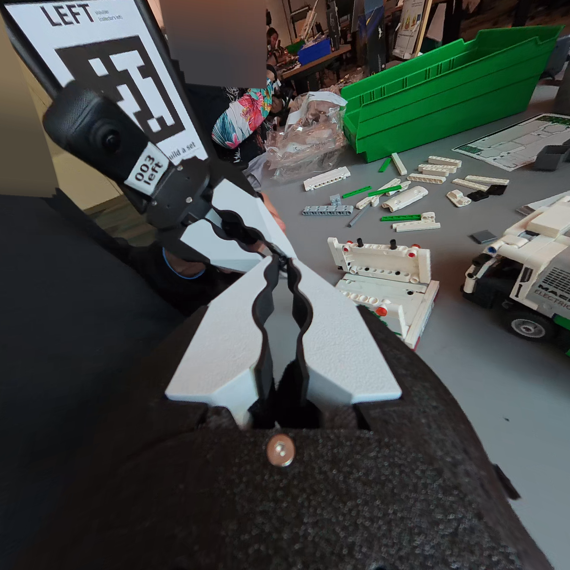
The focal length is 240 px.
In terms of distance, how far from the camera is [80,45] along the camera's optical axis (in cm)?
36.5

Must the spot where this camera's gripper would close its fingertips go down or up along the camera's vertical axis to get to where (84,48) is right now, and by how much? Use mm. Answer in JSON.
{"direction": "up", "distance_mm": 350}

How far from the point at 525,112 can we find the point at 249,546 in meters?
0.652

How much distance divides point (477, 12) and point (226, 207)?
6.733m

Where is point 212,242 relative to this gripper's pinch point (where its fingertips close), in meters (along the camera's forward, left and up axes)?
(0.036, 0.056, 0.018)

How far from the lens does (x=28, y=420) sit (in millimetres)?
155

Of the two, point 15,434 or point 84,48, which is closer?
point 15,434

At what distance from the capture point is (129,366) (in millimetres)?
217

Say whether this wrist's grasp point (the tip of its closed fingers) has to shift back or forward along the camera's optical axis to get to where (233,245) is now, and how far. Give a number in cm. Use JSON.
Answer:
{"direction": "forward", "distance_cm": 2.8}

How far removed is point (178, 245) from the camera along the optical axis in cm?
19.9

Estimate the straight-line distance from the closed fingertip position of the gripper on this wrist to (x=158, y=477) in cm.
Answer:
12.1

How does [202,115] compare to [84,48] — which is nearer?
[84,48]

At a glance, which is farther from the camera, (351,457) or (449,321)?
(449,321)

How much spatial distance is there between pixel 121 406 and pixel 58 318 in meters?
0.193

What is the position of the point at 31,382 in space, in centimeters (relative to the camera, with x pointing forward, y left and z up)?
(16.4, 17.4, -6.7)

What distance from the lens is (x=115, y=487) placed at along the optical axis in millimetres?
45

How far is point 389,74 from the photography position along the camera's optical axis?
52.1 cm

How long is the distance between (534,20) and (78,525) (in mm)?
6133

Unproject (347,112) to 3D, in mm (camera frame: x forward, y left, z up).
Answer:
(570, -149, 411)

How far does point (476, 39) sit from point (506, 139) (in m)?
0.289

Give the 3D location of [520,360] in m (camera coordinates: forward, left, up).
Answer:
(0.176, -0.173, -0.056)

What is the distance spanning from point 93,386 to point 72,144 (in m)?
0.173

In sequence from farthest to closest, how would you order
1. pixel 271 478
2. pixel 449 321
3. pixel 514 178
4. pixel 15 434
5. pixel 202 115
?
pixel 202 115 → pixel 514 178 → pixel 449 321 → pixel 15 434 → pixel 271 478

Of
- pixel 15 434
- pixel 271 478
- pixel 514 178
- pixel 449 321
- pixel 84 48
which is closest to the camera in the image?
pixel 271 478

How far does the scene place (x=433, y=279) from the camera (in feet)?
0.809

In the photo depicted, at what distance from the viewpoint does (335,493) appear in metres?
0.044

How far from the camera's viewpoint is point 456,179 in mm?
342
